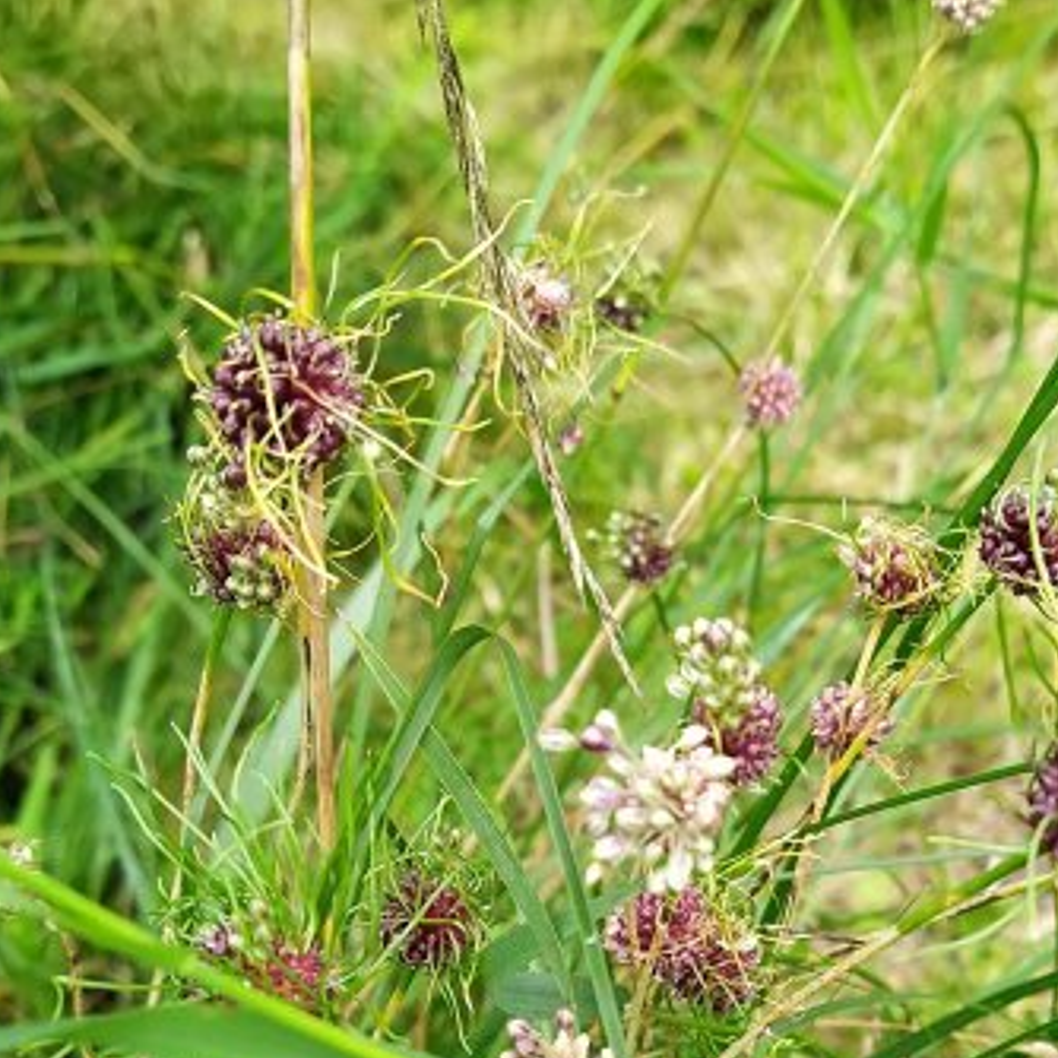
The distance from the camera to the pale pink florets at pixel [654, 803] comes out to forty-five centimetres.
